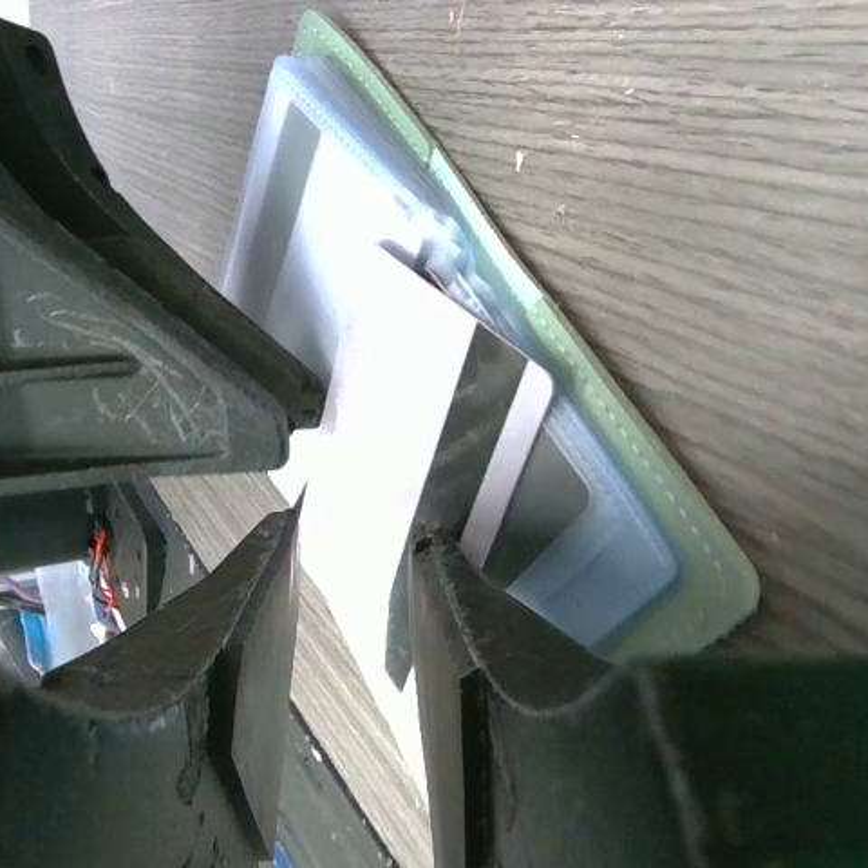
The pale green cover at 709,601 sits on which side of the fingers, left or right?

right

